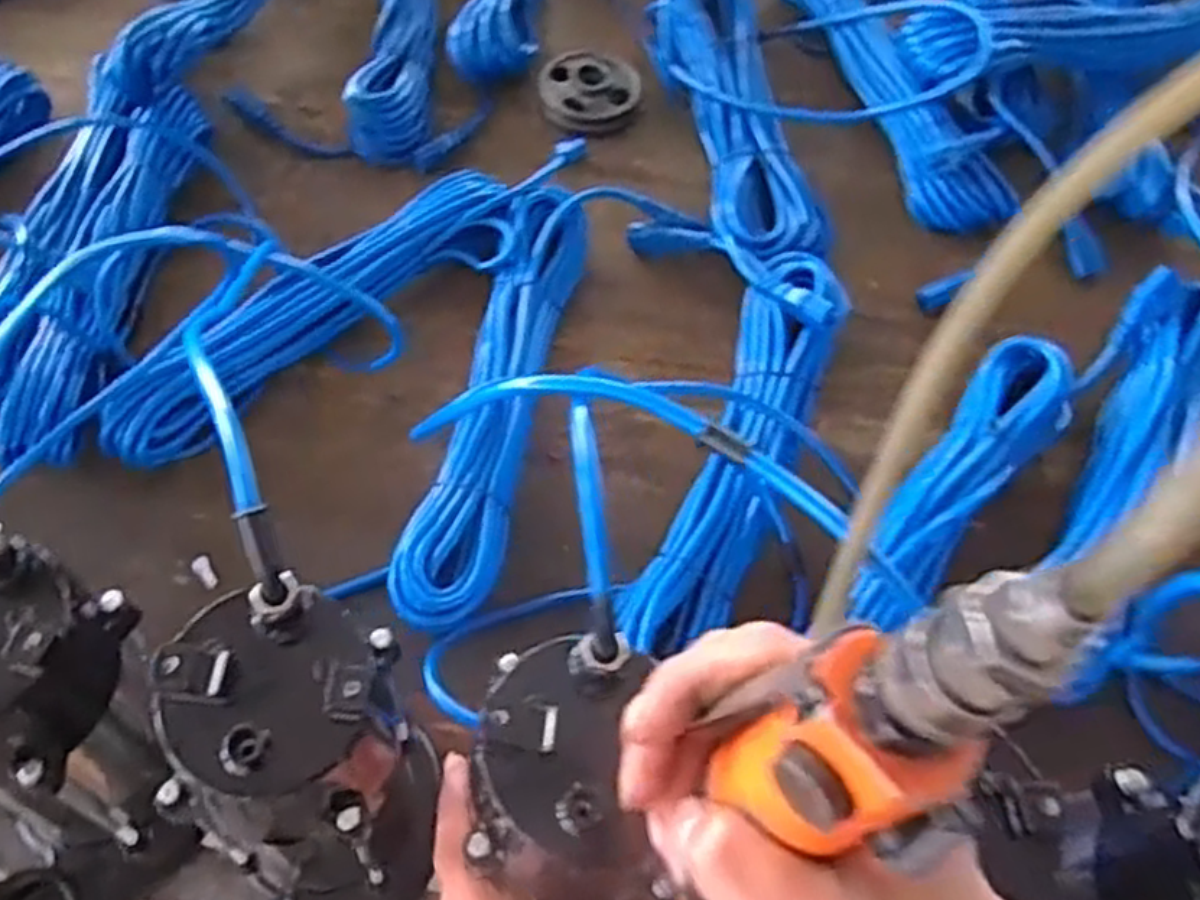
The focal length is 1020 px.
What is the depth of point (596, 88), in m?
0.895
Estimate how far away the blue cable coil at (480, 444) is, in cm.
71.6
